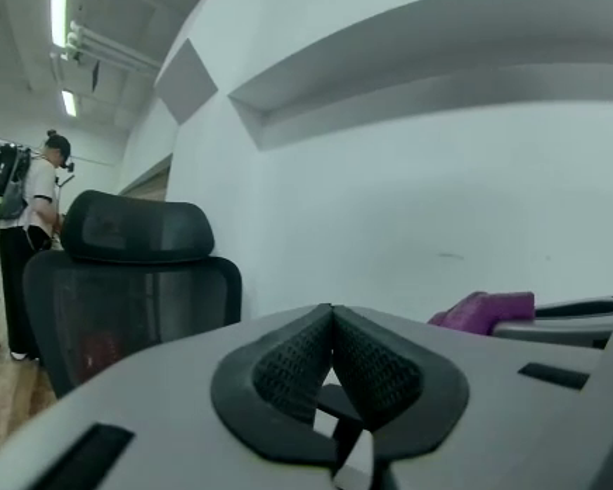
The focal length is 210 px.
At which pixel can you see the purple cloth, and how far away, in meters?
(488, 310), 0.124 meters

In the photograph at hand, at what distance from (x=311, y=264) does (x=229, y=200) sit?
13.75 inches

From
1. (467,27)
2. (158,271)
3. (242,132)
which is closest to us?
(467,27)

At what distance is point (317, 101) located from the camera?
57.4cm

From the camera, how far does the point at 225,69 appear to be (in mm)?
585

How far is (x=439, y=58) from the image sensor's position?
12.84 inches

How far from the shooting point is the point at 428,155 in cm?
38.7

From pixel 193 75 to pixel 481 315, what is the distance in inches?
37.93

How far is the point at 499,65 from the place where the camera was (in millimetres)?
243

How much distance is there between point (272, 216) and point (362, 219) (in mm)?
330

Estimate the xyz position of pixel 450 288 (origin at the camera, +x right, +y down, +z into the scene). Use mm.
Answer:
(290, 100, 382)

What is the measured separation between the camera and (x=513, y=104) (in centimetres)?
24.9

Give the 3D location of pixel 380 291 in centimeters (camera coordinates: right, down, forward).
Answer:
(17.1, 11.3, 48.5)

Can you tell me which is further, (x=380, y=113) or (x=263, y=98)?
(x=263, y=98)

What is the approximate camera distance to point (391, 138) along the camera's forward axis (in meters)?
0.436

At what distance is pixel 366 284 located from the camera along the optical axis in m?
0.508

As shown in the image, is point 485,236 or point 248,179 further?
point 248,179

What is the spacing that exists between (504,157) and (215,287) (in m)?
0.805
